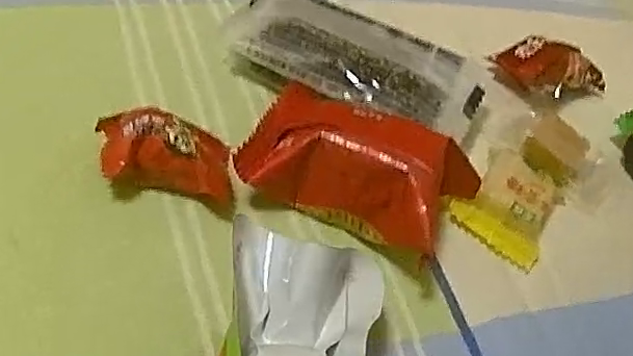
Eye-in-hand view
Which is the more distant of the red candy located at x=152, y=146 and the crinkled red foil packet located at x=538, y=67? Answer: The crinkled red foil packet
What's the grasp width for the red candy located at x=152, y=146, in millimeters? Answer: 21 mm
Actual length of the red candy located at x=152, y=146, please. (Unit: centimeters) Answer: 3.7 cm
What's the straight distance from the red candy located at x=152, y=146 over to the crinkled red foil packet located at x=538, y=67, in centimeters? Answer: 15.8 cm
